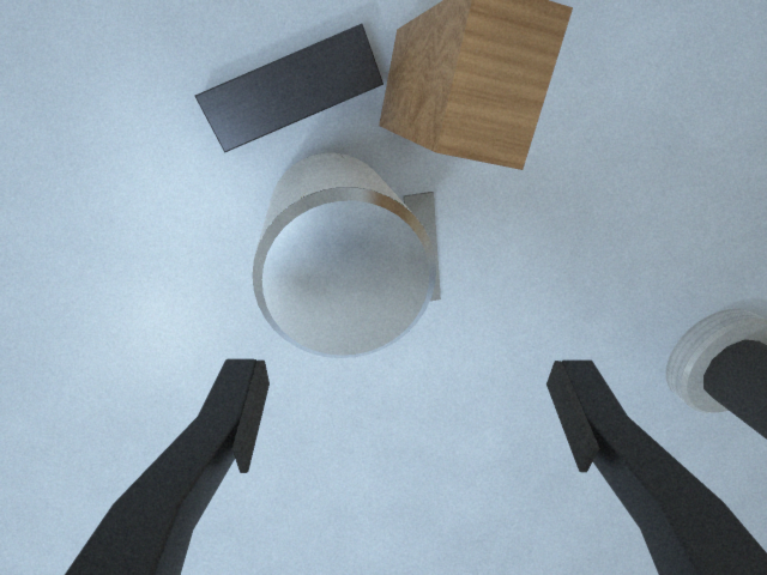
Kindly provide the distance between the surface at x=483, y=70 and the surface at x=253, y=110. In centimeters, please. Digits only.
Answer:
13.5
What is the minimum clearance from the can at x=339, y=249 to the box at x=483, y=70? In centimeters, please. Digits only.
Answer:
2.2
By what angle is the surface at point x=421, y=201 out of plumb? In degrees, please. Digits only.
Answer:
89
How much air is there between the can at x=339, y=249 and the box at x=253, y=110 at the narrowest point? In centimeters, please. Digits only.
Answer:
2.0
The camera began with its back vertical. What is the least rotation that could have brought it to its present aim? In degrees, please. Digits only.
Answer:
65
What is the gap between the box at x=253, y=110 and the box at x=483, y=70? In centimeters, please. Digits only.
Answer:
0.4
